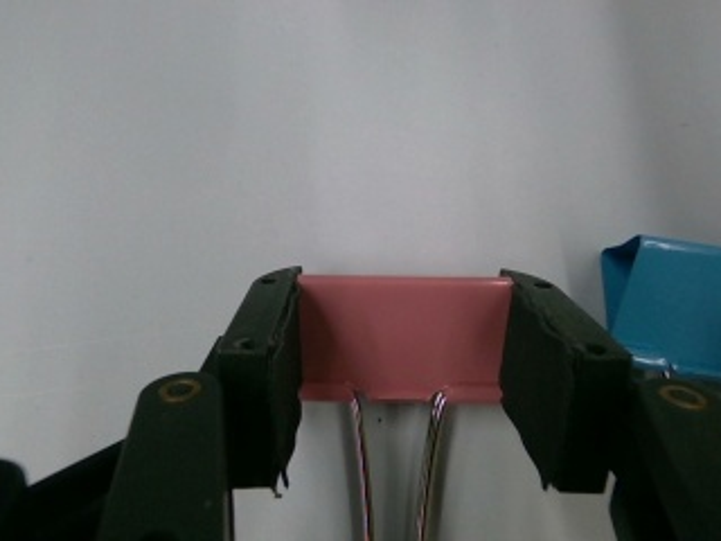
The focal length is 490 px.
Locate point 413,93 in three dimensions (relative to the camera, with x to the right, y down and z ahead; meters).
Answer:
(0.014, -0.047, 0.130)

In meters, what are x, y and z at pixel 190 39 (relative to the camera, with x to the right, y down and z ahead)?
(-0.048, -0.065, 0.136)

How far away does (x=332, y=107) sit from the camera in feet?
0.425

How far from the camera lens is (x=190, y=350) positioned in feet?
0.373

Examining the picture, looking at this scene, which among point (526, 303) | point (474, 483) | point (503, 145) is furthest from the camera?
point (503, 145)

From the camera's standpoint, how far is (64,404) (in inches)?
4.39

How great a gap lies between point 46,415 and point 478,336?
3.90 inches

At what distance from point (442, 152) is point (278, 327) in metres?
0.073

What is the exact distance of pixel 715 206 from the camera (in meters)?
0.118

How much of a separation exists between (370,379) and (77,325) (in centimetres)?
7.6

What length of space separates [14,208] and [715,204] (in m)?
0.175

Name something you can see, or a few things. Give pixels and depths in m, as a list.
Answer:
- red binder clip (399, 332): 0.084 m
- blue binder clip (715, 314): 0.093 m

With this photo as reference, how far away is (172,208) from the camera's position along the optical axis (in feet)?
0.405

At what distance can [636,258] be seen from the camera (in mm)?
93

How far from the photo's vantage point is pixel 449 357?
85mm

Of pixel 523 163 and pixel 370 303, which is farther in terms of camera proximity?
pixel 523 163

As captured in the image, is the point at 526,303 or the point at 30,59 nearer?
the point at 526,303

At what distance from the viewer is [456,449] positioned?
0.347 ft
